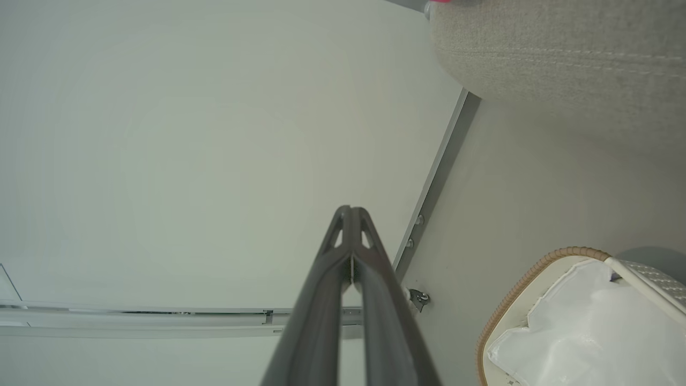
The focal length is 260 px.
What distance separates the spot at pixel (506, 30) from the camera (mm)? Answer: 197 millimetres
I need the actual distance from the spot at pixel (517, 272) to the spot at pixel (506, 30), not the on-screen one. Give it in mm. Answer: 479 millimetres
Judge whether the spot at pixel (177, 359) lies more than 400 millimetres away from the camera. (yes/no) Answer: Yes
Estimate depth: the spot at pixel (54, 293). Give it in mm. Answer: 753 millimetres
